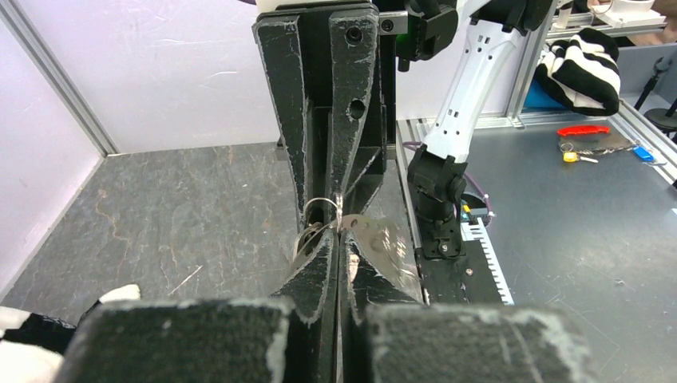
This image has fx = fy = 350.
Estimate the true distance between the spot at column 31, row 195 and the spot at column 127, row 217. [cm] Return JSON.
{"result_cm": 18.8}
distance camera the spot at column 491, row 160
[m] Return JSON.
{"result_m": 0.733}
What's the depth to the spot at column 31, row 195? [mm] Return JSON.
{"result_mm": 679}
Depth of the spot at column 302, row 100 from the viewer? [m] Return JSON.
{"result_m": 0.167}
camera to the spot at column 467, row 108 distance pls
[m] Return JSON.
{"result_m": 0.491}
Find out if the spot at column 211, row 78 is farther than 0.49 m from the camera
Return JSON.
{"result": true}
